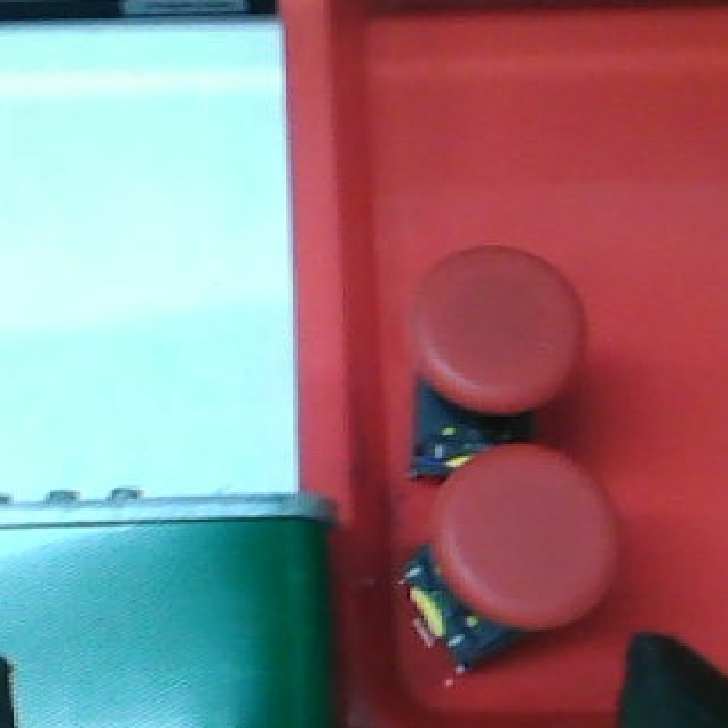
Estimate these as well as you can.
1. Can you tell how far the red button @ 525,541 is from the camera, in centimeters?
22.5
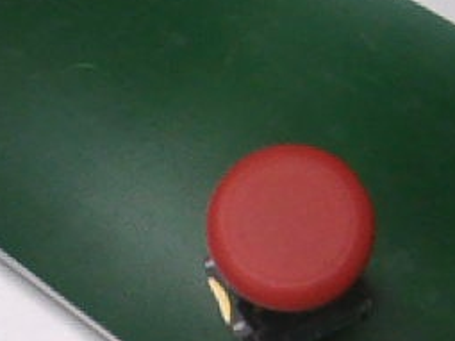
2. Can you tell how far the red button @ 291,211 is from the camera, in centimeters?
21.1
